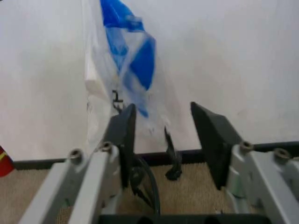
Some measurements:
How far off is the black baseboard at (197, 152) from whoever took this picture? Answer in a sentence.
The black baseboard at (197, 152) sits about 54.9cm away.

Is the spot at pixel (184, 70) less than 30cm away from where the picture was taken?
No.

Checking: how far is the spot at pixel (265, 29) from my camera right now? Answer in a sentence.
The camera is 35.1cm from the spot at pixel (265, 29).

